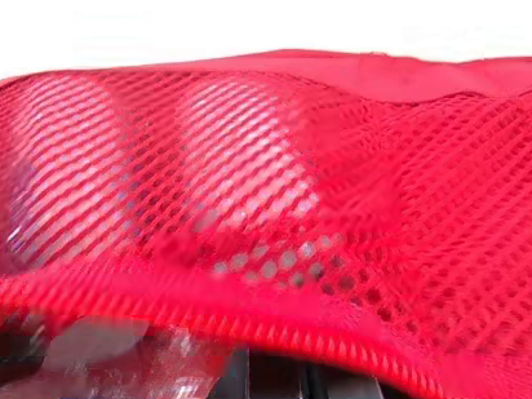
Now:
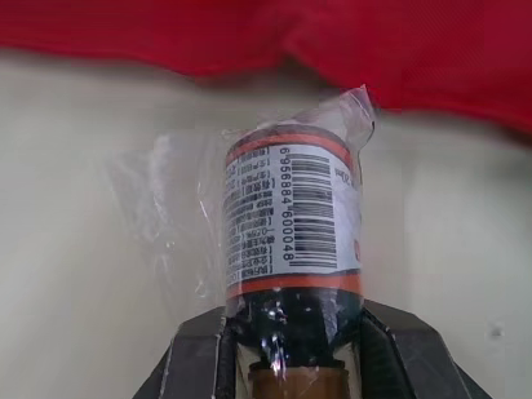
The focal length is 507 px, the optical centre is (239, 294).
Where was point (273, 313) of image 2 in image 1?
moved
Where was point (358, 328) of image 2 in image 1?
on the gripper
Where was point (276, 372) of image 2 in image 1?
moved
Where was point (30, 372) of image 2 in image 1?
out of view
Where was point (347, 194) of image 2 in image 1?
moved
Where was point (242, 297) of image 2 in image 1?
moved
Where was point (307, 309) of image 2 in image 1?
moved
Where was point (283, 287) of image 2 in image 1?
moved
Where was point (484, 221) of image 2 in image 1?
out of view
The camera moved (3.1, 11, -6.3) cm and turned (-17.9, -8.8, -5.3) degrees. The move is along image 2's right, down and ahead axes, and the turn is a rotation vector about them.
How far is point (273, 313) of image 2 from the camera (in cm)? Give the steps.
Match in image 1: it moved, so can't triangulate
Estimated depth ~ 8.7 cm
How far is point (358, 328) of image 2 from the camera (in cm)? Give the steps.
Match in image 1: it moves with the camera, so can't triangulate
Estimated depth ~ 8.9 cm
